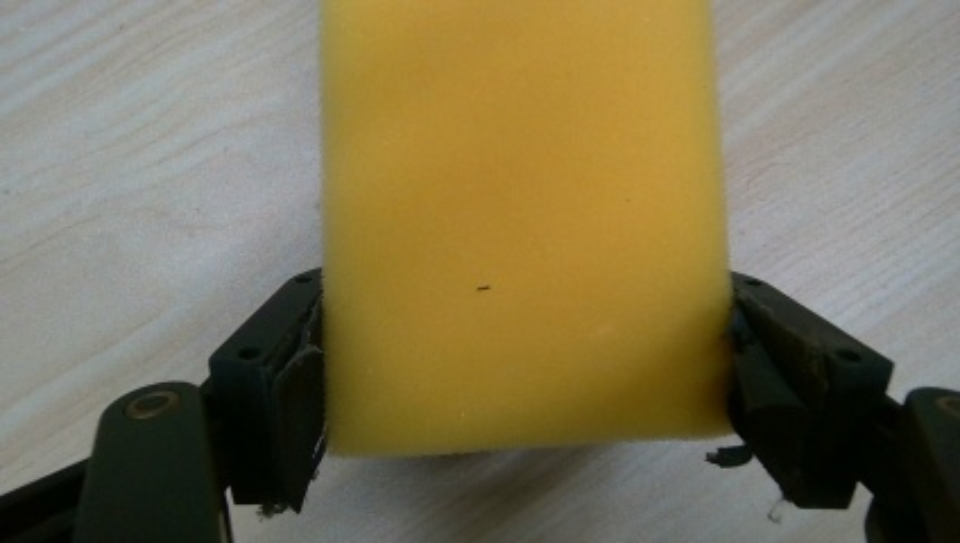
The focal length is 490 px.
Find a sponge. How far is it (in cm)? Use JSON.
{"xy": [528, 277], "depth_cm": 7.8}
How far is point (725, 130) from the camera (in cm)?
12.0
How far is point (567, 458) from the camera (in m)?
0.11
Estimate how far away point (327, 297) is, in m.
0.08
